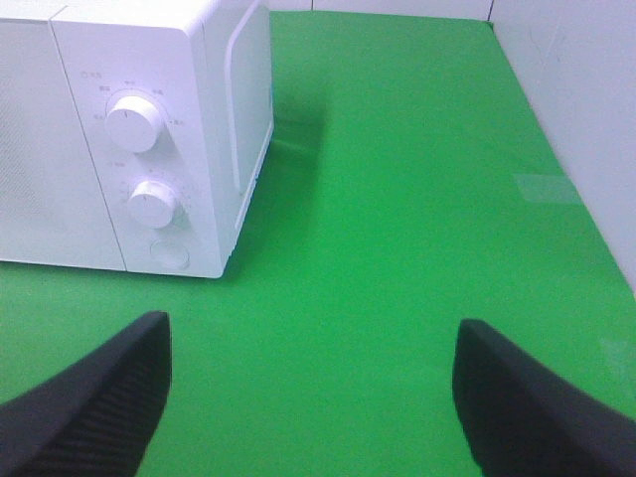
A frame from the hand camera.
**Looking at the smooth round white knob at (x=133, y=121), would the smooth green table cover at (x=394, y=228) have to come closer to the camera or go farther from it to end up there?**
closer

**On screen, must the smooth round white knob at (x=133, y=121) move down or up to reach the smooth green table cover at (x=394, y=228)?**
down

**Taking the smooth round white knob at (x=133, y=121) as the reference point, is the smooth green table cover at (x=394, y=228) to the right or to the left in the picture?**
right

